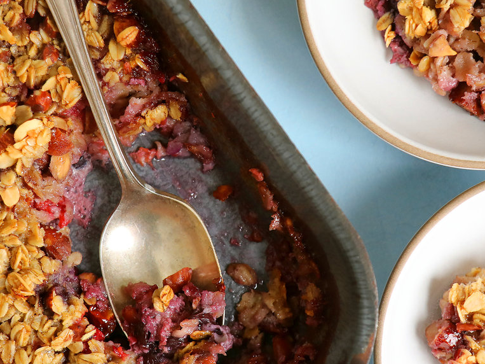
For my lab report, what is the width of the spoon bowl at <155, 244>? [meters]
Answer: 0.044 metres.
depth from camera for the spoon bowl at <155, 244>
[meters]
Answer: 0.287 metres.
